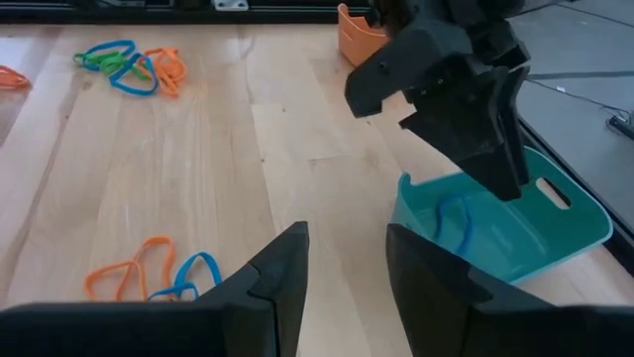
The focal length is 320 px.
**How do I reposition the tool tip sideways and up or down so it's aimed at the corner teal basket at (531, 234) in inches?**
right 7.3 in / down 3.7 in

**How far away from the fingertips is the orange basket at (362, 39) in inches?**
14.5 in

**How far in front of the tool tip does the corner teal basket at (531, 234) sit along the tool axis, ignoring sideways offset in inches?**
6.3 in

